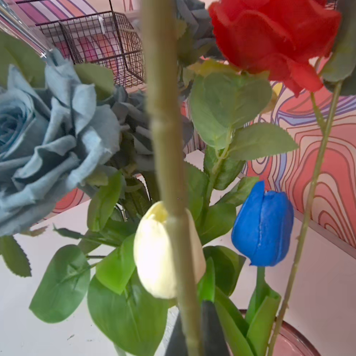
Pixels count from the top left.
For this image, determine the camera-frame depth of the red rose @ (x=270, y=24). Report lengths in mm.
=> About 118 millimeters
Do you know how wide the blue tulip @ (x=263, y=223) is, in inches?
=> About 1.3 inches
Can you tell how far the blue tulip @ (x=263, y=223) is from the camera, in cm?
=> About 13.8 centimeters
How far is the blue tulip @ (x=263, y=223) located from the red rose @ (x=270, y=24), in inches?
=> About 3.8 inches
